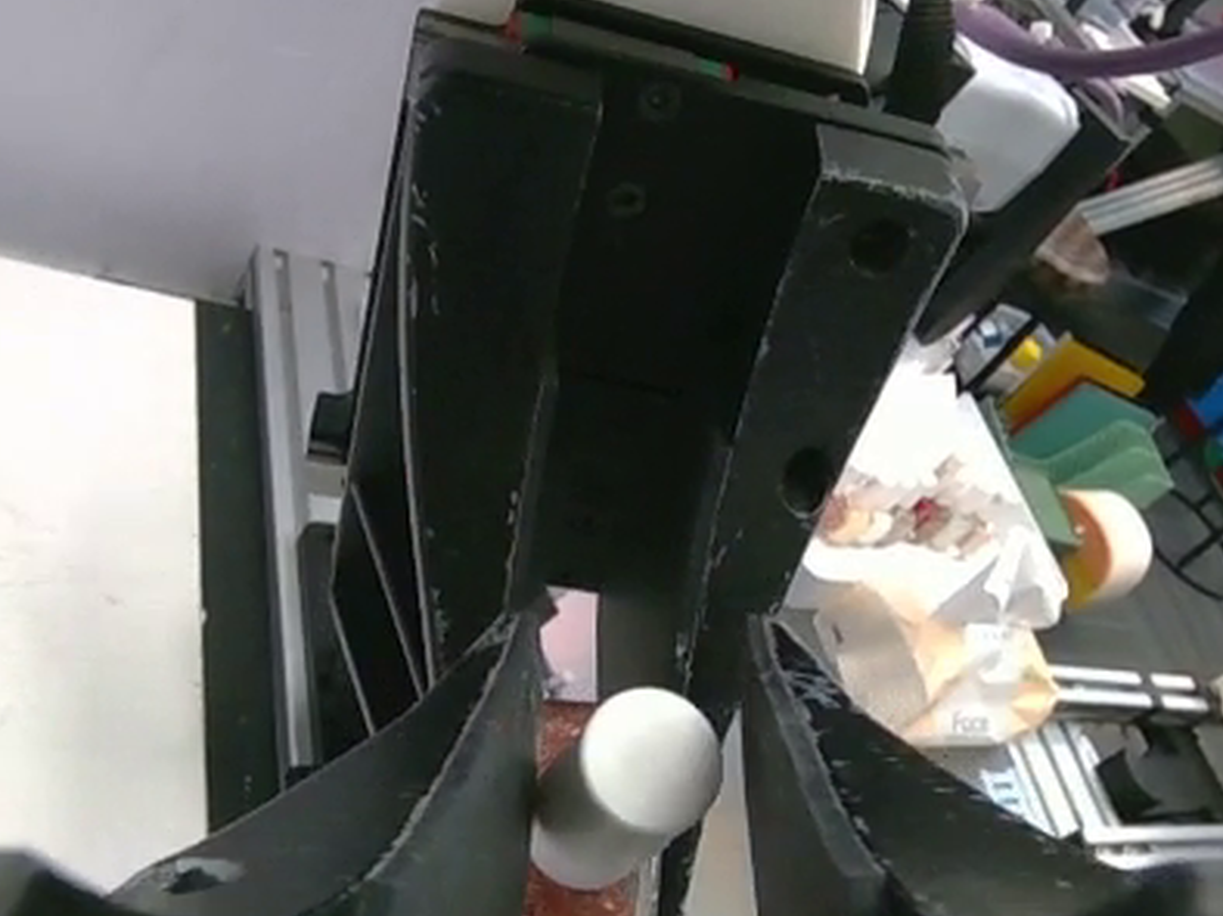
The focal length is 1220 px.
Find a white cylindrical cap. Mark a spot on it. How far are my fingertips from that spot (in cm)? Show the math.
Where the fingertips would meet: pixel (639, 643), depth: about 14.9 cm
White cylindrical cap: pixel (634, 780), depth: about 13.0 cm
Ahead = object depth - fingertip depth = 13.0 - 14.9 = -1.9 cm
Right of the fingertips: about 0.0 cm
Down from the fingertips: about 1.3 cm
Total distance = sqrt(ahead^2 + right^2 + down^2) = sqrt((-1.9)^2 + 0.0^2 + 1.3^2) = 2.3 cm
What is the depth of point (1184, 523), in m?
3.12
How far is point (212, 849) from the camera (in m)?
0.08
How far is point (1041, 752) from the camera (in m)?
0.85
